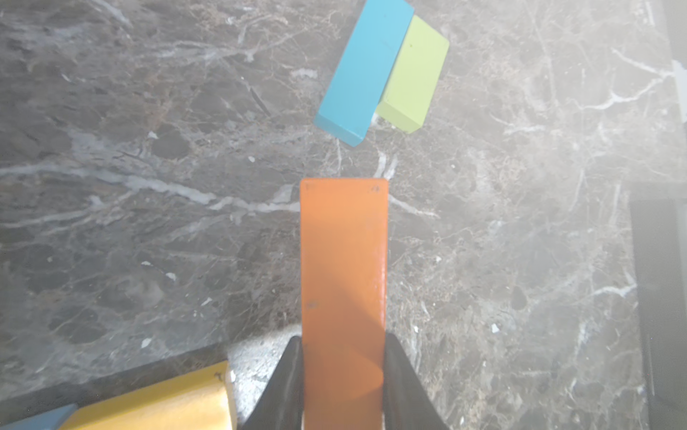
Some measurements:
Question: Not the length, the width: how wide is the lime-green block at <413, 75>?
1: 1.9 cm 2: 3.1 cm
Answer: 2

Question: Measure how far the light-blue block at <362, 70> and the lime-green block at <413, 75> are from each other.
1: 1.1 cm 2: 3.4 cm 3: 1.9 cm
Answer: 2

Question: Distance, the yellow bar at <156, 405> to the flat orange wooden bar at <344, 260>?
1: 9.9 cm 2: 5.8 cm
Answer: 1

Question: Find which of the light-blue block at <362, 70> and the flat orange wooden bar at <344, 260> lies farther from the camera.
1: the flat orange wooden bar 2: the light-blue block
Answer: 2

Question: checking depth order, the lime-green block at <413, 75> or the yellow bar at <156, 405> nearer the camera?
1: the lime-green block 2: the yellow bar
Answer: 2

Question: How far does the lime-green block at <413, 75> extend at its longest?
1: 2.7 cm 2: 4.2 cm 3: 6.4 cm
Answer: 3

